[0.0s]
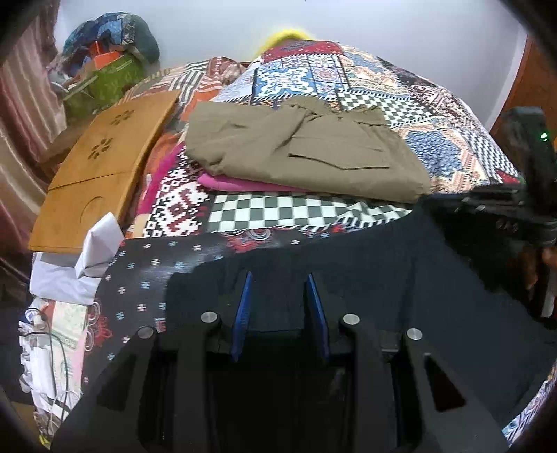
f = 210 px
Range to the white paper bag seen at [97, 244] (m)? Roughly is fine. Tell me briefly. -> I'd estimate 0.21 meters.
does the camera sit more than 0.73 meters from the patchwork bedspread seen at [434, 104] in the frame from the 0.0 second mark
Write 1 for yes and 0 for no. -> 0
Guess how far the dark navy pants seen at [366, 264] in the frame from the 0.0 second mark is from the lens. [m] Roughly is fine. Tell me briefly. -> 0.15 meters, roughly.
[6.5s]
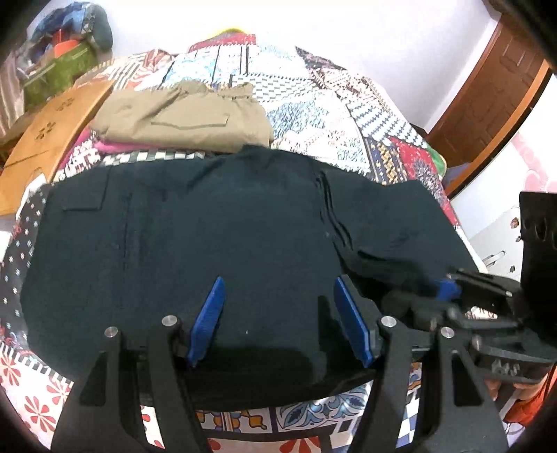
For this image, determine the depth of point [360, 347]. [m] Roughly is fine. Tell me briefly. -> Estimated at 0.07 meters.
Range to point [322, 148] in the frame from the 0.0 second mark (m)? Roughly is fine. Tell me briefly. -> 0.23 meters.
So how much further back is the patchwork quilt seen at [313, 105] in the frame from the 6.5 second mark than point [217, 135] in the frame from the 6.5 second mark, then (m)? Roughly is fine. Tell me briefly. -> It's 0.09 meters deeper.
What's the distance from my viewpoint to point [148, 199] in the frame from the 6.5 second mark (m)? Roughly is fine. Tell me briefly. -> Around 0.16 meters.
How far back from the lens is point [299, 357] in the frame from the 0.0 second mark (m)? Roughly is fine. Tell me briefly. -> 0.11 meters, roughly.
